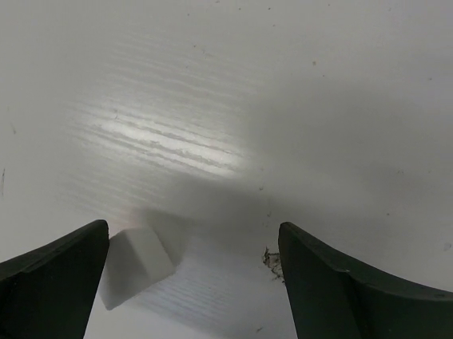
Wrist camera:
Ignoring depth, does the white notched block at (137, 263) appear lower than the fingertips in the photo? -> Yes.
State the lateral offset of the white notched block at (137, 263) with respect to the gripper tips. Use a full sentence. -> The lateral move that lines the hand up with the white notched block at (137, 263) is 0.026 metres left.
